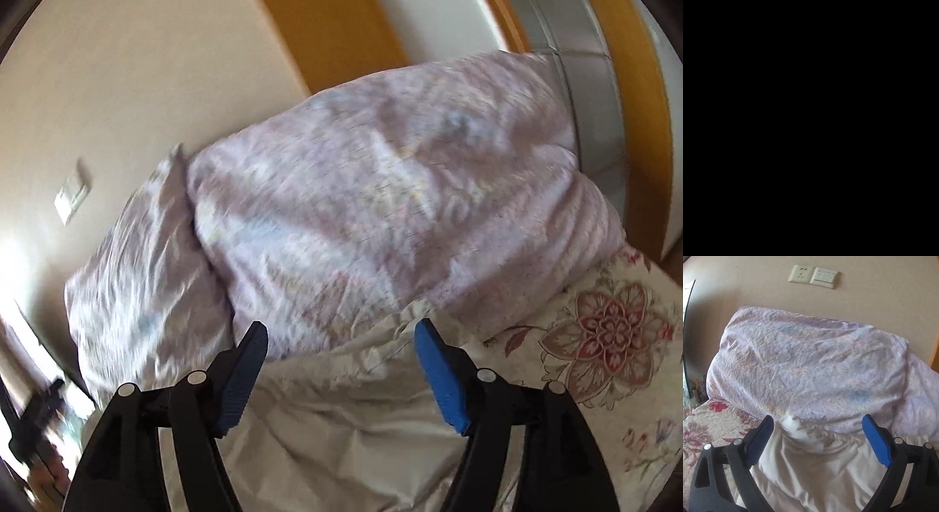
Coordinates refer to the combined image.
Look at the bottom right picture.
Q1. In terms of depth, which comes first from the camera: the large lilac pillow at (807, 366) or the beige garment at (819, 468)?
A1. the beige garment

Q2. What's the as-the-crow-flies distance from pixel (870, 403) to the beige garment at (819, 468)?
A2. approx. 205 mm

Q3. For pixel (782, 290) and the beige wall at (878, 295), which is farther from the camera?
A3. pixel (782, 290)

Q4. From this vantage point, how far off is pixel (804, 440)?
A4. approx. 174 mm

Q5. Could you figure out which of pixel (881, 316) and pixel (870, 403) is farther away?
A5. pixel (881, 316)

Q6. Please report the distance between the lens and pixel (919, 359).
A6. approx. 299 mm

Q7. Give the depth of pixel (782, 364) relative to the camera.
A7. approx. 314 mm

